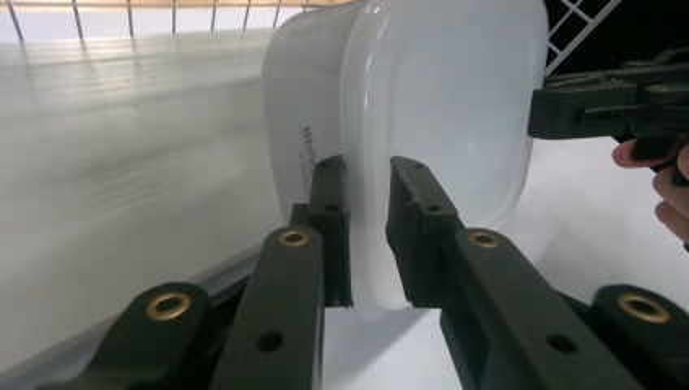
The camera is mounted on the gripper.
Q1. From the camera, how far is the spot at (95, 327), in cm? Number only.
A1. 11.9

Q2. Please report the distance between the lens and the spot at (177, 134). Answer in cm. Number only.
A2. 17.8

Q3. Distance of the spot at (179, 137) from the lens, in cm? Number only.
A3. 17.7

